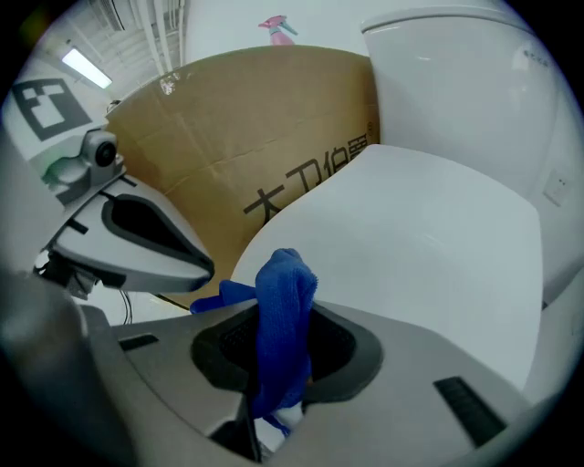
Query: Note to self: check how much farther the surface at (245,259) is from the camera than the cloth near (286,311).
(A) 8 inches
(B) 25 inches
(C) 14 inches
(D) 4 inches
Result: (D)
Query: How much is the distance from the lid near (411,227) to the surface at (223,225)?
(A) 16 inches
(B) 10 inches
Result: (B)
Query: What's the distance between the cloth near (286,311) and the surface at (206,194)?
(A) 7 inches
(B) 3 inches
(C) 15 inches
(D) 2 inches
Result: (A)
Query: Which is closest to the camera between the lid near (411,227) and the surface at (206,194)?
(A) the lid near (411,227)
(B) the surface at (206,194)
Result: (A)
Query: Looking at this photo, is the surface at (186,264) or the surface at (228,181) farther from where the picture was taken?
(A) the surface at (186,264)
(B) the surface at (228,181)
Result: (B)
